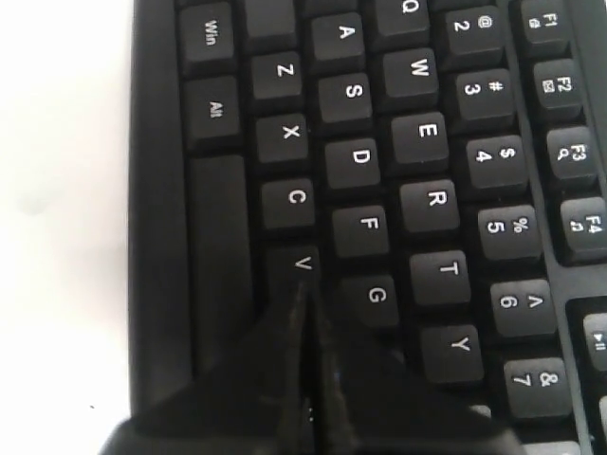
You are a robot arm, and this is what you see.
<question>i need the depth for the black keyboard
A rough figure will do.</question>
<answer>5 inches</answer>
